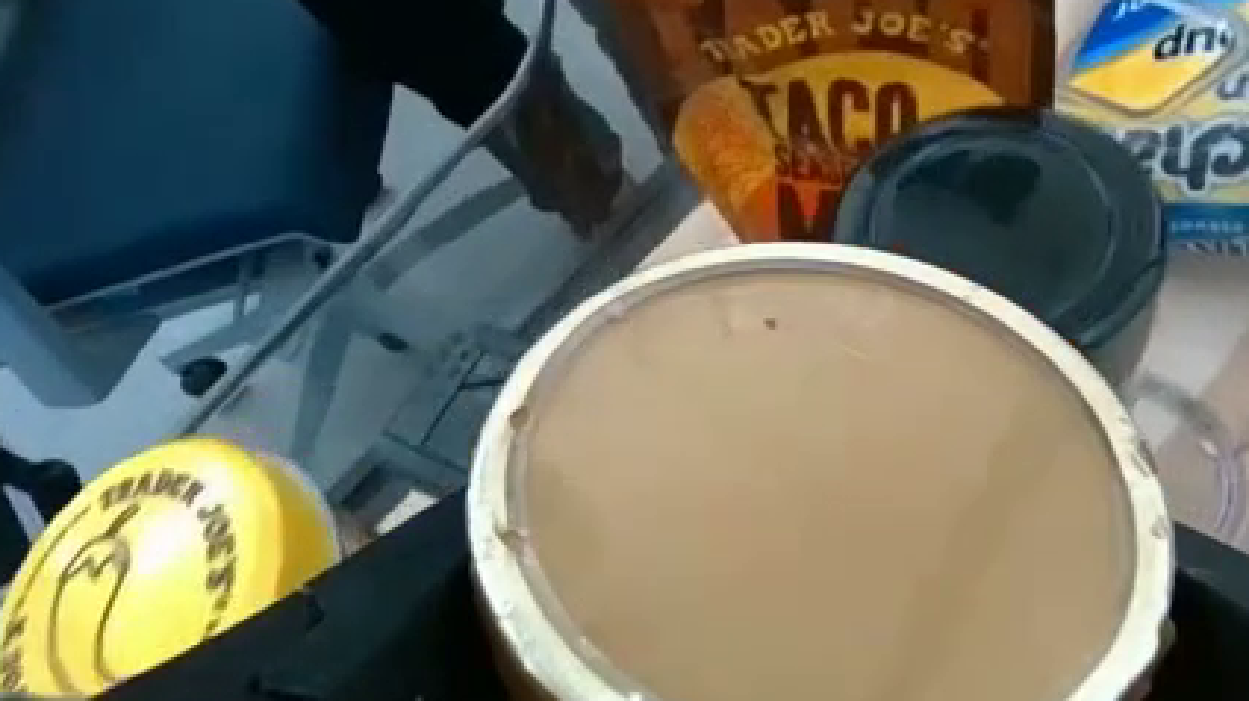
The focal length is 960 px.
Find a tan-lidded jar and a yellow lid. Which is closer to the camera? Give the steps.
Tan-lidded jar: at (817, 516), depth ≈ 8.1 cm
Yellow lid: at (190, 537), depth ≈ 12.8 cm
Depths: 8.1 < 12.8
Closer to the camera: tan-lidded jar
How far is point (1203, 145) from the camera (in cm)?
20.4
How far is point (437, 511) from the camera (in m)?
0.092
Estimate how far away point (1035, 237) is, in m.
0.126
